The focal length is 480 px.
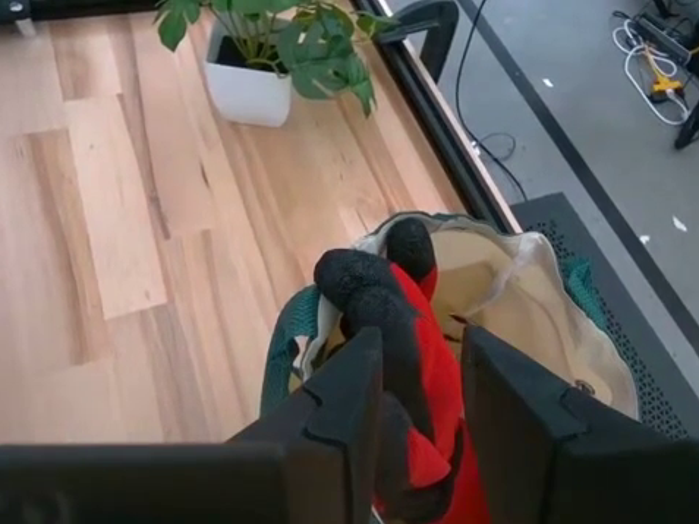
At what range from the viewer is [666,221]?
5.033 ft

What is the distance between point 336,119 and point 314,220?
11.3 centimetres

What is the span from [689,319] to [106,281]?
1.59 meters

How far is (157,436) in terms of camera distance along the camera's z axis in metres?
0.30

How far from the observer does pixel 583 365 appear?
0.22 metres

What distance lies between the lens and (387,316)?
0.603 feet

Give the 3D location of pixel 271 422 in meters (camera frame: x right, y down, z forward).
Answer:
(-0.010, 0.021, 0.063)

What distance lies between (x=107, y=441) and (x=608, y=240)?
60.50 inches

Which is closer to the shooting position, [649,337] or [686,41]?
[649,337]

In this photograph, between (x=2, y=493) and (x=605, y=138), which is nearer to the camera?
(x=2, y=493)

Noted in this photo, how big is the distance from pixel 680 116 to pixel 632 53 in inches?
14.41

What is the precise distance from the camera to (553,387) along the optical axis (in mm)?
72

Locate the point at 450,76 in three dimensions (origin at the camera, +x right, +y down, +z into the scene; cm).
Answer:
(37.4, -68.3, 172.6)

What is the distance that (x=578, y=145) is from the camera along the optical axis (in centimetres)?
164.6

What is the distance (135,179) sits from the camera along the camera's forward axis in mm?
384

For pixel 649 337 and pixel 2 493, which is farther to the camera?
pixel 649 337

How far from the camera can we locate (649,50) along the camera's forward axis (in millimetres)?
1943
